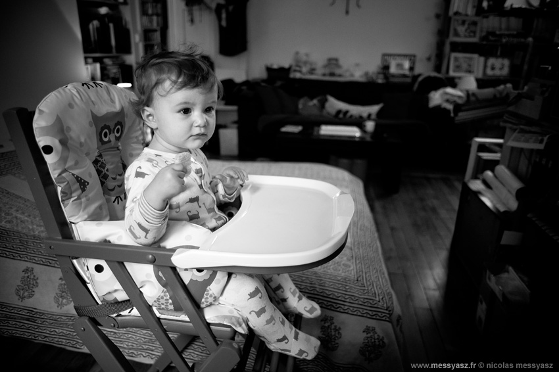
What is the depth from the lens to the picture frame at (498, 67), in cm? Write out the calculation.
Edge pixels: (484, 67), (510, 67)
Physical size across the line of sight ≈ 33.1 cm
Size in the image = 510 - 484 = 26 px
Focal length ≈ 380 px
Depth = focal length * physical size / size in the image = 380 * 33.1 / 26 = 483.8 cm
